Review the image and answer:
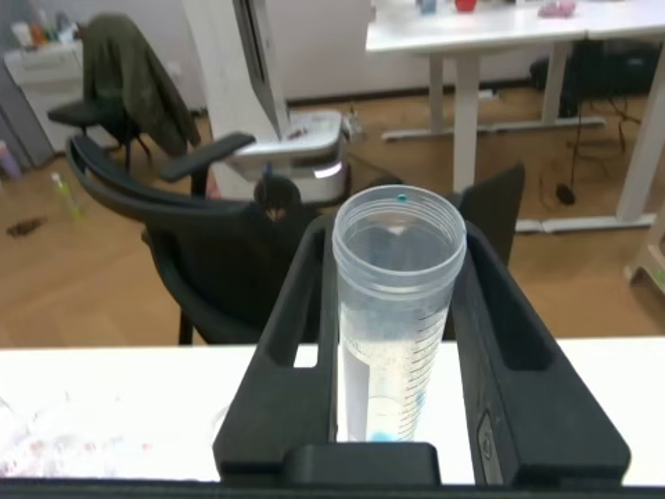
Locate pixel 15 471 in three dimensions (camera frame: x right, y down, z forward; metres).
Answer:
(-0.231, 0.162, 0.334)

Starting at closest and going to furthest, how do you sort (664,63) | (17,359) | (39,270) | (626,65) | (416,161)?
(17,359), (664,63), (39,270), (416,161), (626,65)

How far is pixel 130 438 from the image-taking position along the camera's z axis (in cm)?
33.9

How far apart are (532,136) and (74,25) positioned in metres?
2.747

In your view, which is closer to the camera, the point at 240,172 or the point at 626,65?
the point at 240,172

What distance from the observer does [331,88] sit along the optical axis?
3018 millimetres

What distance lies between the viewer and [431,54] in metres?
1.233

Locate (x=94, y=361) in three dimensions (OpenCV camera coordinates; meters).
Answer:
(-0.216, 0.101, 0.415)

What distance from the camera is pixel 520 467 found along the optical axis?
0.074 m

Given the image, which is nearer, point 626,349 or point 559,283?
point 626,349

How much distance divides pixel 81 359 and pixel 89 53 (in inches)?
90.68

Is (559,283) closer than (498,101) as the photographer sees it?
Yes

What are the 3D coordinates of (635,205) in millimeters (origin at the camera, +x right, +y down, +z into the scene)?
(1055, -152, 1502)

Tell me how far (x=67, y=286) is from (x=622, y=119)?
2.723 m

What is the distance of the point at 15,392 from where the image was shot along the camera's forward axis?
0.397 m

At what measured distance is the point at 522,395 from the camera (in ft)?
0.261

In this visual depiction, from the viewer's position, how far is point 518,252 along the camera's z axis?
1.546 meters

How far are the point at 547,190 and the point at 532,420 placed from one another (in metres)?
1.991

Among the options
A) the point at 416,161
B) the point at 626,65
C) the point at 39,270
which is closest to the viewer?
the point at 39,270

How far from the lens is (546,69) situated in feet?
8.652

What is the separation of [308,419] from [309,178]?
1816mm

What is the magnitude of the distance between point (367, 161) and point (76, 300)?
1416mm

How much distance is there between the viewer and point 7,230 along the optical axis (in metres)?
2.158
